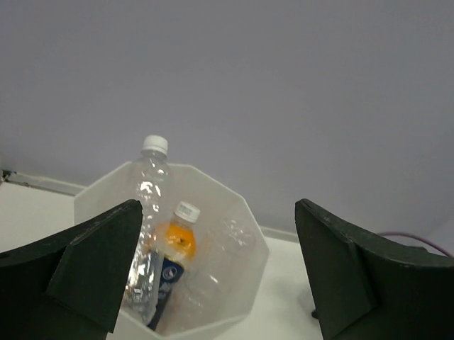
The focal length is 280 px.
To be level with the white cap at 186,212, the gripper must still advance 0.105 m.
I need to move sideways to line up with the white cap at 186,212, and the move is 0.048 m left.
